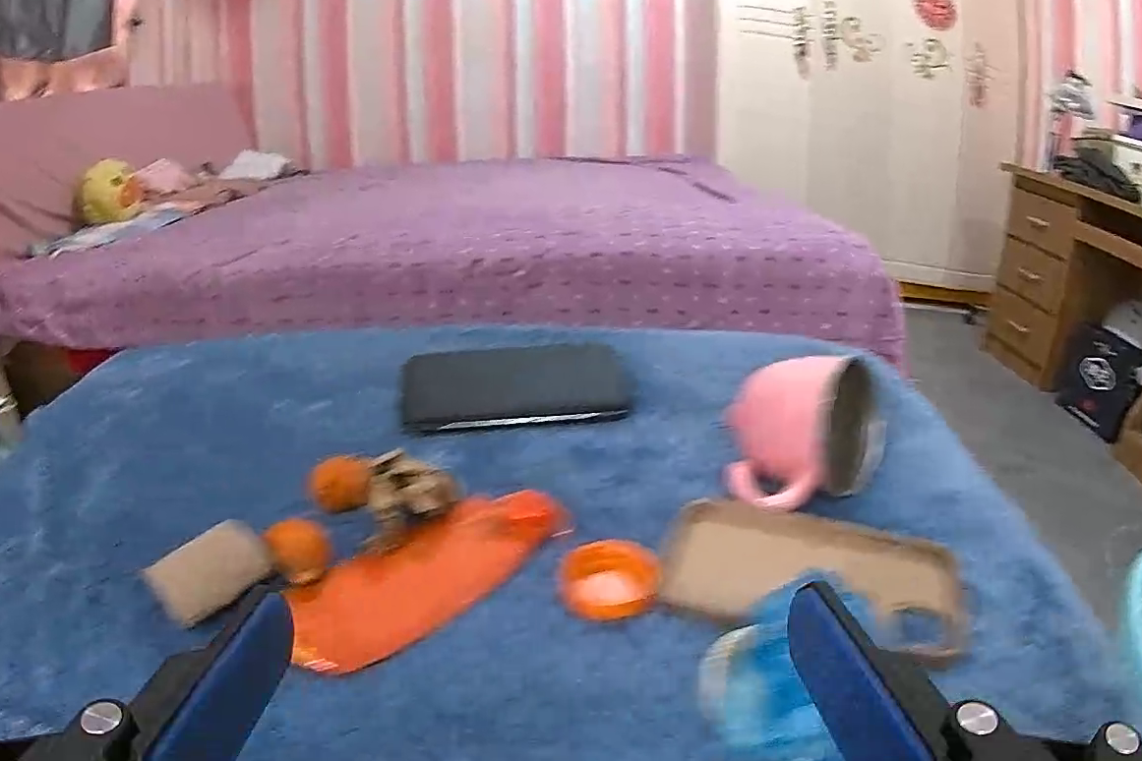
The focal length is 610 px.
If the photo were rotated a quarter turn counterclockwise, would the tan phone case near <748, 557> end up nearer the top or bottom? Top.
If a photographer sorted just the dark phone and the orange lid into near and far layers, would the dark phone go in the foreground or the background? The background.
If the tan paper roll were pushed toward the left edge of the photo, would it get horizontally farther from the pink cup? Yes.
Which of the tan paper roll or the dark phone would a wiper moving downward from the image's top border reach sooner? The dark phone.
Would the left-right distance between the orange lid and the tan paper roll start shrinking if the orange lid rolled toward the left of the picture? Yes.
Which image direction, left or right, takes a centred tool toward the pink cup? Right.
